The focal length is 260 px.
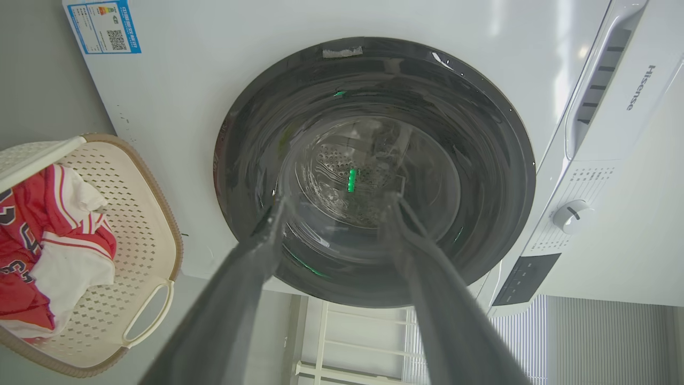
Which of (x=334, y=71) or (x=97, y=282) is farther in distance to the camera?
(x=97, y=282)

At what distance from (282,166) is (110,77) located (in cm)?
31.8

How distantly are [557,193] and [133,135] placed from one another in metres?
0.752

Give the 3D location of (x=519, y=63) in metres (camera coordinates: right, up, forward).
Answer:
(0.219, 0.147, 0.312)

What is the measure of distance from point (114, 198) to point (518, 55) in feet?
2.138

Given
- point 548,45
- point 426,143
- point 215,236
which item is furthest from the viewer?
point 215,236

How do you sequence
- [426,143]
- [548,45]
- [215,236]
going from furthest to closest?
[215,236]
[426,143]
[548,45]

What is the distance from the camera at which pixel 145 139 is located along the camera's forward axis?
0.474 m

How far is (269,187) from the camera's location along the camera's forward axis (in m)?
0.462

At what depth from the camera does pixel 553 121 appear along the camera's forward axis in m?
0.352

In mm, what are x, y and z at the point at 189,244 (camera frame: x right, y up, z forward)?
(-356, -143, 619)

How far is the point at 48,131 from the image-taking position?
387 mm

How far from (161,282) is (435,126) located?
54.3 cm

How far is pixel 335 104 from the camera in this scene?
0.366 meters

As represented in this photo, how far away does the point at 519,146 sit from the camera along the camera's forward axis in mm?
345

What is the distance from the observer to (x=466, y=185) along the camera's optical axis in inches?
16.12

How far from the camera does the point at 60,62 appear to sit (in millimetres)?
394

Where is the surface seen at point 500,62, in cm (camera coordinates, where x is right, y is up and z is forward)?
(19.6, 14.8, 31.4)

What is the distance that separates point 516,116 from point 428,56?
13.6 centimetres

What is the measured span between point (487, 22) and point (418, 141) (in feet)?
0.581

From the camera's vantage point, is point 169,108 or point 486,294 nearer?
point 169,108

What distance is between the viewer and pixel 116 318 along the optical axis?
419mm

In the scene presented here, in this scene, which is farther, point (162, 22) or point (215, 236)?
point (215, 236)
